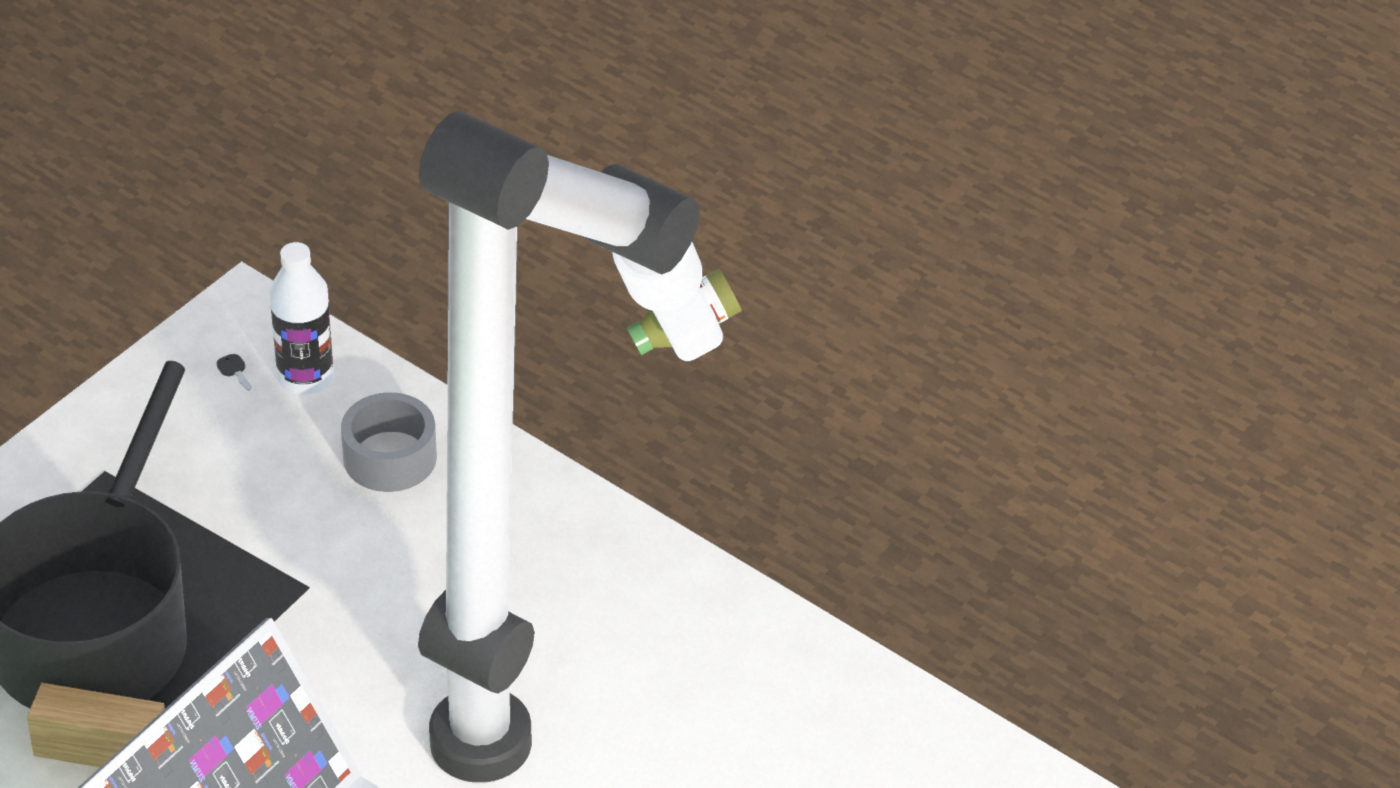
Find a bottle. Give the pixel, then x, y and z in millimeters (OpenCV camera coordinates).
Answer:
(301,324), at (-413, -72, 4022)

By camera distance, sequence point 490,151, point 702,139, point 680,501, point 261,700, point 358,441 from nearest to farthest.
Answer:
point 490,151
point 261,700
point 358,441
point 680,501
point 702,139

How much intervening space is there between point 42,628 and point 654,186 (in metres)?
0.83

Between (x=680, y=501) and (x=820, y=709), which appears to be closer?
(x=820, y=709)

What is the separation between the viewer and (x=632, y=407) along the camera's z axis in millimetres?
5286

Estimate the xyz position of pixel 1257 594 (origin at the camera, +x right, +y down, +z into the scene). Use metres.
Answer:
(0.727, 0.262, 5.059)

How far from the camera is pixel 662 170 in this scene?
5.62 meters

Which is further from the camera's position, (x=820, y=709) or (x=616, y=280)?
(x=616, y=280)

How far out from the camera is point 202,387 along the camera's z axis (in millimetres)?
4101

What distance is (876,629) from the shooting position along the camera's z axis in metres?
5.01

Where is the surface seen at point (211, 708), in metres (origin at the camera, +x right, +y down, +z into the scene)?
(-0.453, 0.292, 3.600)

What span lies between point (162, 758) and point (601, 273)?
200.6cm

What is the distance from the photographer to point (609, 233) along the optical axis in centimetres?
343.1

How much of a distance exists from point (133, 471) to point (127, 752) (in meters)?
0.40

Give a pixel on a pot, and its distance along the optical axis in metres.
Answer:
(94, 583), 3.896 metres

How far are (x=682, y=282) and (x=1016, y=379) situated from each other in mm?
1806

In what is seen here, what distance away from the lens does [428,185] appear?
3267mm

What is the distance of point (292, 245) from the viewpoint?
4.00 m

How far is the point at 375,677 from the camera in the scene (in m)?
3.82
